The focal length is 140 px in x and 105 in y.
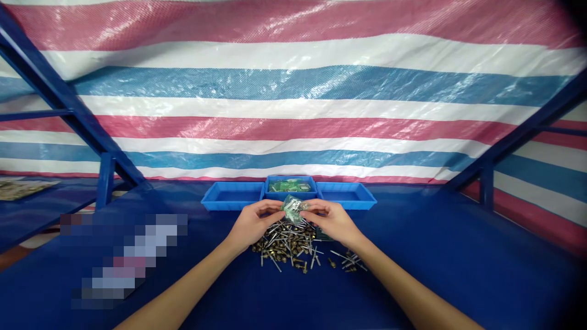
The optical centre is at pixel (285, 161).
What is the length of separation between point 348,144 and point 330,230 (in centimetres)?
31.0

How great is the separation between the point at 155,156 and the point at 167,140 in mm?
93

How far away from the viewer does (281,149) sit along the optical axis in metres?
0.401

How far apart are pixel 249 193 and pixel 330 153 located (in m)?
0.303

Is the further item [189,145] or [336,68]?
[189,145]

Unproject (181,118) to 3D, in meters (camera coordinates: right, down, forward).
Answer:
(-0.262, -0.142, 0.354)

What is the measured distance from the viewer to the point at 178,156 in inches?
16.59

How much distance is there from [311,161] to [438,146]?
16.32 inches

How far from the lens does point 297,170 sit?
499 millimetres

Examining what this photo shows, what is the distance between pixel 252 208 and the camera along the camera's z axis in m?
0.277

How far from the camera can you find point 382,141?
41.8 centimetres

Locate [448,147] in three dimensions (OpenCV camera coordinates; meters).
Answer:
(0.531, -0.060, 0.462)

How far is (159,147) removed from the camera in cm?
40.3

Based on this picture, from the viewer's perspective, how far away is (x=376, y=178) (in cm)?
52.1

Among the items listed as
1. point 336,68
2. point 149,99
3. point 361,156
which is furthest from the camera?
point 361,156

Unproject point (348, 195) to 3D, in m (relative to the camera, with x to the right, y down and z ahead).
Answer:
(0.205, 0.143, 0.458)

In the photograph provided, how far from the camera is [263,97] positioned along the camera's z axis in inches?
12.61

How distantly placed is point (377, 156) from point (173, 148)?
61.6 cm

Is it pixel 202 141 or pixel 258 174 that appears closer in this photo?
pixel 202 141

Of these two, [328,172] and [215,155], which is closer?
[215,155]

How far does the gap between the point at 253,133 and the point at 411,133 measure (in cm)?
43.6

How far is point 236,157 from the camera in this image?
0.414 meters

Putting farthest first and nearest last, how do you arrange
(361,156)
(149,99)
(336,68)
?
(361,156) > (149,99) > (336,68)
